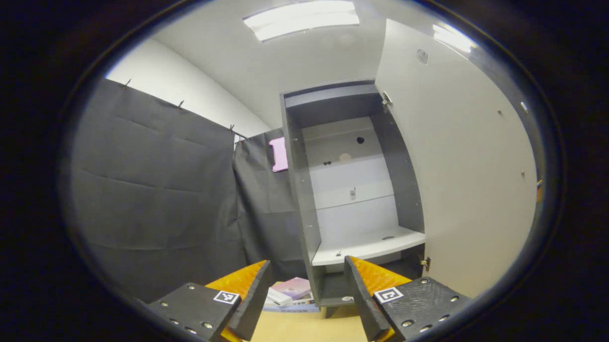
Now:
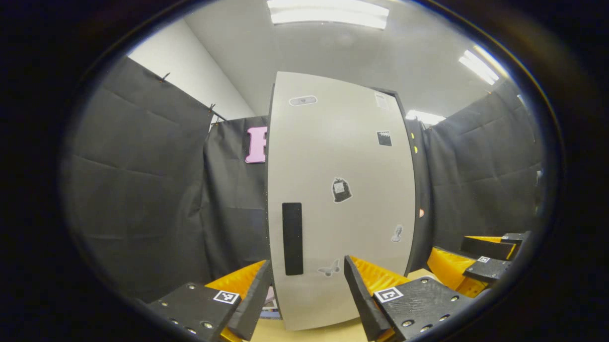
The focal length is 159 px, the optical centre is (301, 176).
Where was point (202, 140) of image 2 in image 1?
[229, 158]
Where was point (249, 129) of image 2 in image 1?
[270, 142]
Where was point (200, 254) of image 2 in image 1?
[240, 260]
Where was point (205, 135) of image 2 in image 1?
[231, 153]
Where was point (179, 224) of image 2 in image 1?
[218, 233]
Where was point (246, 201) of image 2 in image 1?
[278, 205]
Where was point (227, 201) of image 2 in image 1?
[261, 208]
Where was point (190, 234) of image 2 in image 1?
[228, 241]
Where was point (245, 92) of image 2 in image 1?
[259, 111]
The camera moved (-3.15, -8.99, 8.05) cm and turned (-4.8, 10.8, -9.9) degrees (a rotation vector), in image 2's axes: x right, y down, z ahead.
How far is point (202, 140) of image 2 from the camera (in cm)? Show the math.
Match in image 1: (229, 158)
Lens distortion: too large to triangulate
Depth by eye ~ 106.9 cm
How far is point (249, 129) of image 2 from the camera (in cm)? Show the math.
Match in image 1: (270, 142)
Lens distortion: too large to triangulate
Depth by eye ~ 120.2 cm
